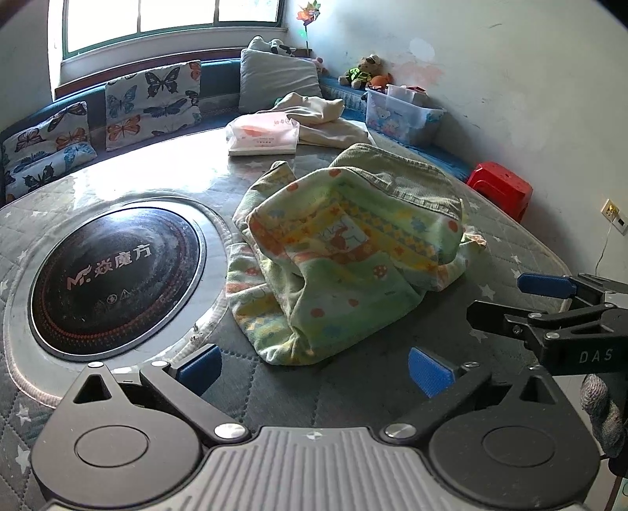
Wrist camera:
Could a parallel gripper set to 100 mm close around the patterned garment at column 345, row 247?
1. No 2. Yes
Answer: 1.
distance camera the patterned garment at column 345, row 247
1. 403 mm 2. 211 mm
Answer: 2.
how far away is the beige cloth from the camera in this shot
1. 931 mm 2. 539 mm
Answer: 2.
